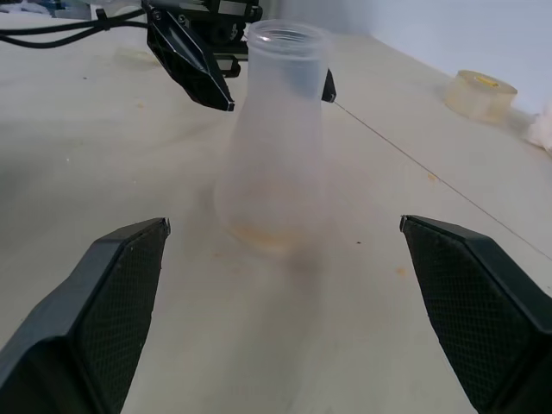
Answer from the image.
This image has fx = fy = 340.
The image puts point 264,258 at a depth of 0.235 m.
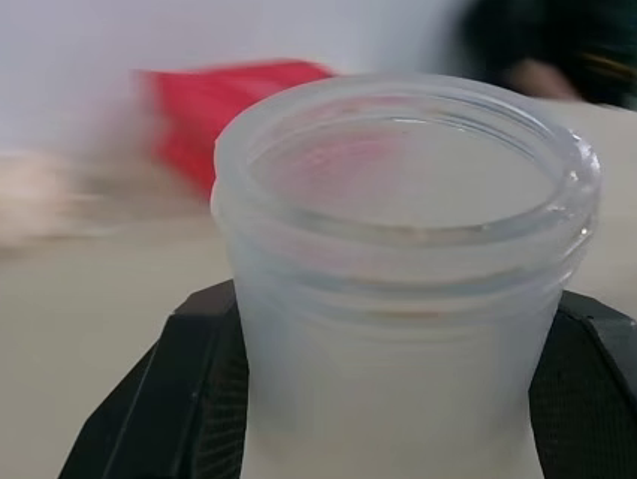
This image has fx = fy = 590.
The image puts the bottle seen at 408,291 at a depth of 0.062 m.
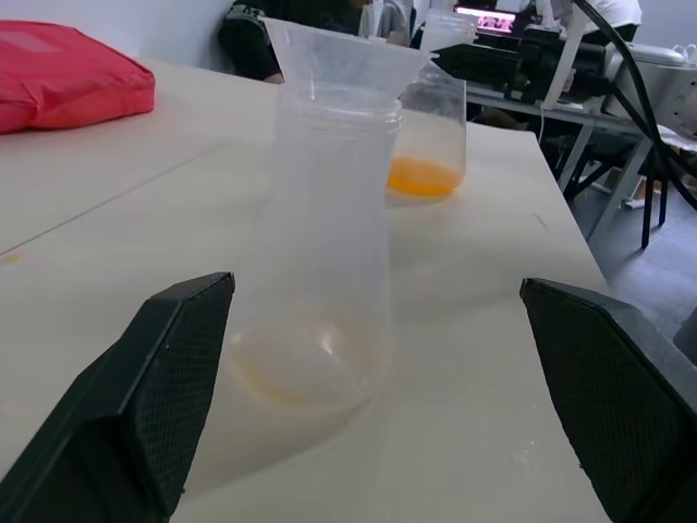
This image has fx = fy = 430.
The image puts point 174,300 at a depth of 0.076 m.
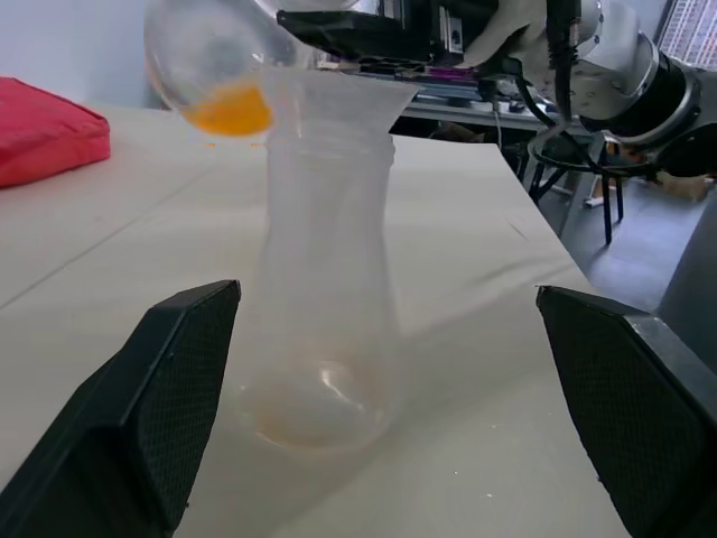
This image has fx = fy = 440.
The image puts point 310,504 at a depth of 0.176 m.
